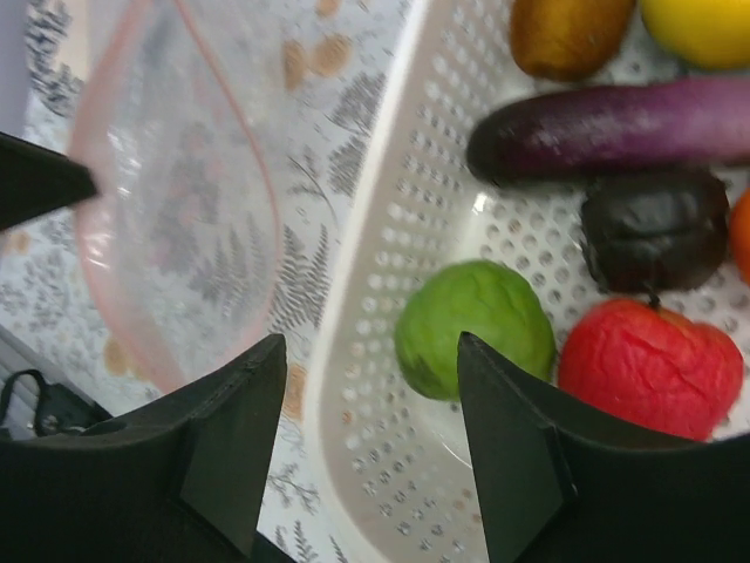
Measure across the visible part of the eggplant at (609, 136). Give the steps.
Real size ≈ 3.8 cm
Edges: (605, 85), (612, 173)
Apparent size = √((612 − 605)² + (173 − 85)²) = 88 px
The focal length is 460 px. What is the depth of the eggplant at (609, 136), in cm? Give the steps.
Distance from the camera = focal length × real size / apparent size = 460 × 3.8 / 88 = 19.9 cm
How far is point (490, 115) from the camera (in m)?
0.224
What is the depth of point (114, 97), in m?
0.443
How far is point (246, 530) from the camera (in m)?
0.105
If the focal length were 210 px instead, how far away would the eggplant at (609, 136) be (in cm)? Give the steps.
Distance from the camera = focal length × real size / apparent size = 210 × 3.8 / 88 = 9.1 cm
